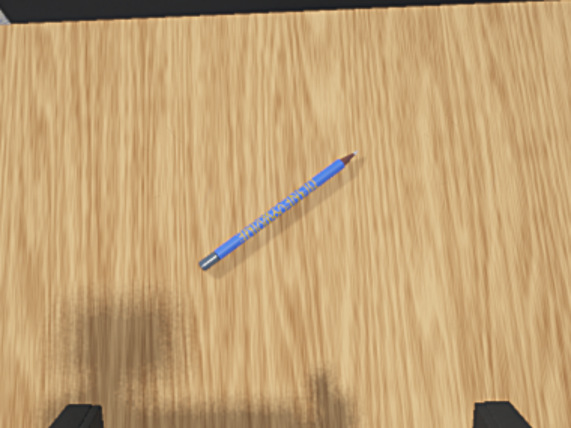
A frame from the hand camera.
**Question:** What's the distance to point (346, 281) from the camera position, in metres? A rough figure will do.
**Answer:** 0.40 metres

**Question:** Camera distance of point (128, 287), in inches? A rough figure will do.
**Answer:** 16 inches

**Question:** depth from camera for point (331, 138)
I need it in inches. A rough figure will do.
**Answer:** 17 inches

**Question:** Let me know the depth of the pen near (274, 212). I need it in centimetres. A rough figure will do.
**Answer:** 40 centimetres

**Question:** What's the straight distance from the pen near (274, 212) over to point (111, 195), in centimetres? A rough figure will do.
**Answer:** 12 centimetres

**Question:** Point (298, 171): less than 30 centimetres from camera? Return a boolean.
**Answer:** false

